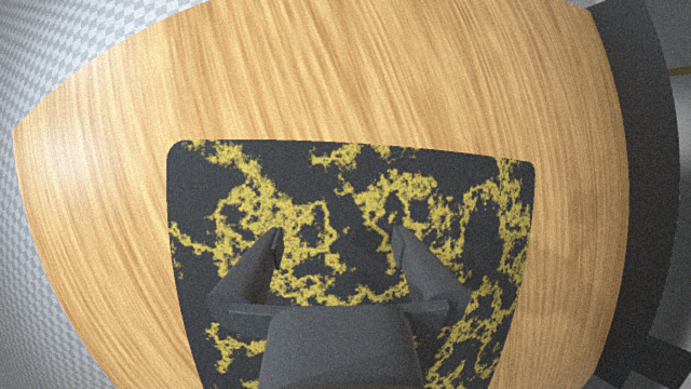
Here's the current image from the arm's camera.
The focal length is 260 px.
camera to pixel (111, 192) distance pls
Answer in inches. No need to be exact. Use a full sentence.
The distance between the lens and pixel (111, 192) is 7 in.
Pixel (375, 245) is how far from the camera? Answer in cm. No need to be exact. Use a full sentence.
Along the camera's viewing axis, pixel (375, 245) is 23 cm out.
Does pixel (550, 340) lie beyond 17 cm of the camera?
yes
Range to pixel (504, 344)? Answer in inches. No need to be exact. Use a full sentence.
The range from the camera to pixel (504, 344) is 12 in.
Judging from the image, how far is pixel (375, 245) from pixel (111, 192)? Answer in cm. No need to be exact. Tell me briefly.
Straight-line distance, pixel (375, 245) to pixel (111, 192): 25 cm.
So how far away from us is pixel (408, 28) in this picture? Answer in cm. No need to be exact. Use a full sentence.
Pixel (408, 28) sits 23 cm from the camera.
